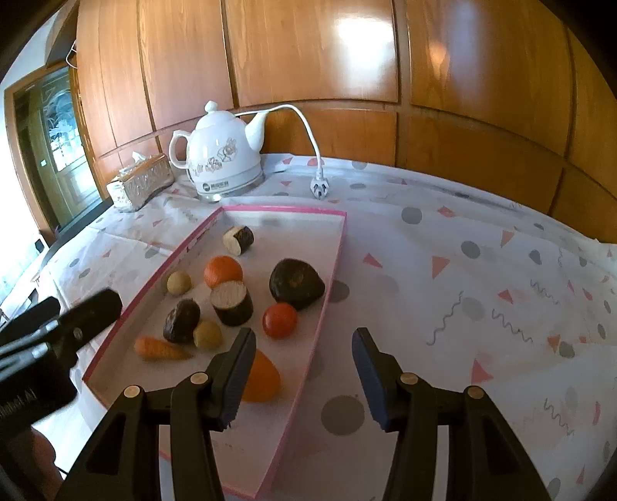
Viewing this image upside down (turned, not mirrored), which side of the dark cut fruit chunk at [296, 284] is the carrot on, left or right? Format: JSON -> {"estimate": "right"}
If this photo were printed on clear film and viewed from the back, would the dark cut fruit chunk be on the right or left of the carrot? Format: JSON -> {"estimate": "left"}
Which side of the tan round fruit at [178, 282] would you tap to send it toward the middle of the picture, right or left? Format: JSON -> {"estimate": "left"}
